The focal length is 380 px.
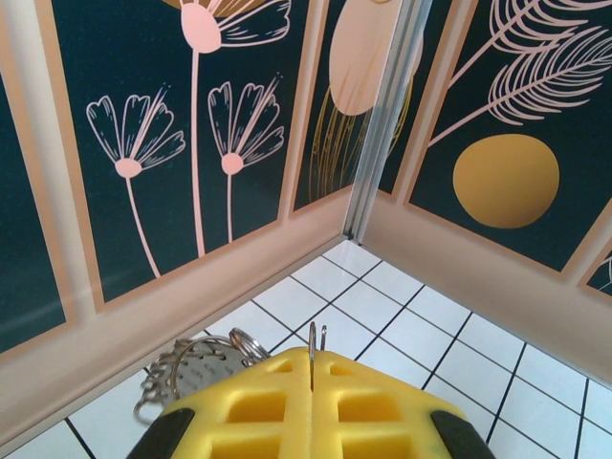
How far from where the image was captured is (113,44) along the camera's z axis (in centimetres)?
32.6

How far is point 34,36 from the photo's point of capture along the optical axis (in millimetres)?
282

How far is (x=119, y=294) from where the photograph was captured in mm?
457

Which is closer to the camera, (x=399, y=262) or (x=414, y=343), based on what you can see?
(x=414, y=343)

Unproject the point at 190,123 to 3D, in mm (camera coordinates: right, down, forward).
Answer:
(-129, -122, 428)

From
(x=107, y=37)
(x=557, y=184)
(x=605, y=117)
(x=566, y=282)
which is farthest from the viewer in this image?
(x=566, y=282)

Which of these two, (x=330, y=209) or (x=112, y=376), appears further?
(x=330, y=209)

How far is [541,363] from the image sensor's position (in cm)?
63.4

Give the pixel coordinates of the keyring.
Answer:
[312,338]

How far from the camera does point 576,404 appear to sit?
574 mm

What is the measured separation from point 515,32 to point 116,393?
0.786m

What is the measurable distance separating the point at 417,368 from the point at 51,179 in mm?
539

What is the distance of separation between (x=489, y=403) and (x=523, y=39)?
0.564 m

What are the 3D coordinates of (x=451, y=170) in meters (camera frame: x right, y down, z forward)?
(0.289, -0.119, 0.737)

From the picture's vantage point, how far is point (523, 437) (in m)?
0.514

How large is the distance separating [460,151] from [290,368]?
724 millimetres

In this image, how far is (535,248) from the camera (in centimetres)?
69.0

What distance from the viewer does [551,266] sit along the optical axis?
683 mm
